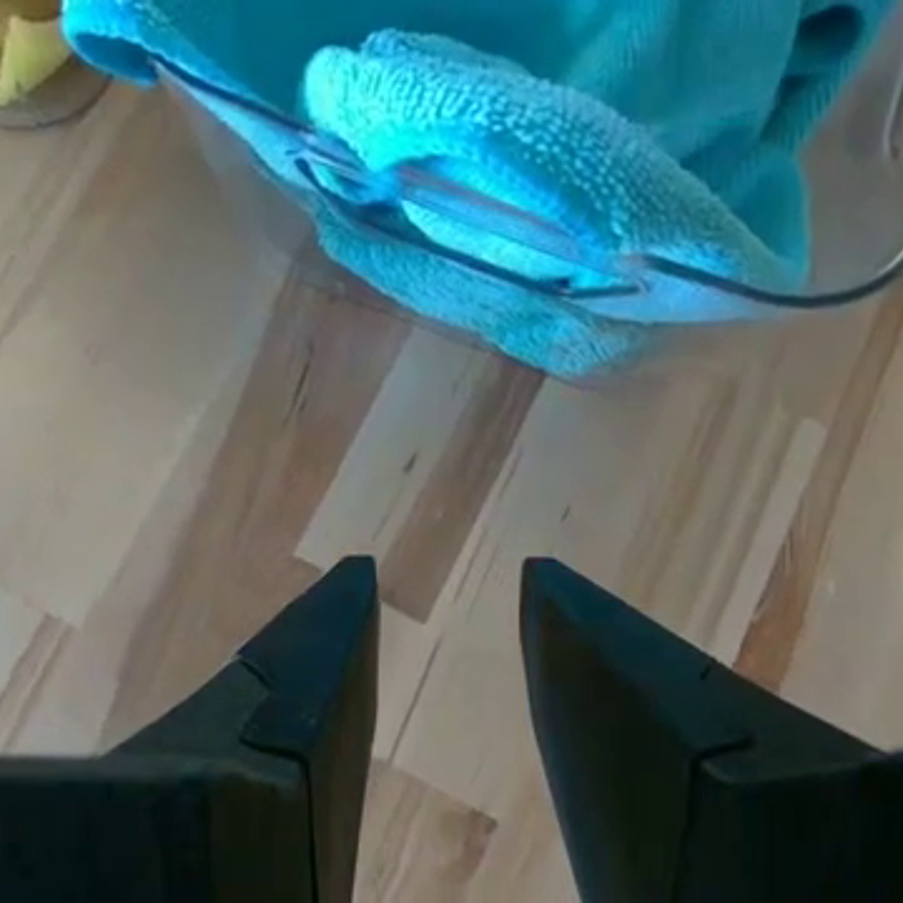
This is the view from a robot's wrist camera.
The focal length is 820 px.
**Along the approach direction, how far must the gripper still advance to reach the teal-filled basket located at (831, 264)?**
17.5 centimetres.

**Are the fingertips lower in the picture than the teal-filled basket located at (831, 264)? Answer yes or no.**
Yes.

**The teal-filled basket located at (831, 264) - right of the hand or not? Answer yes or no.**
Yes.

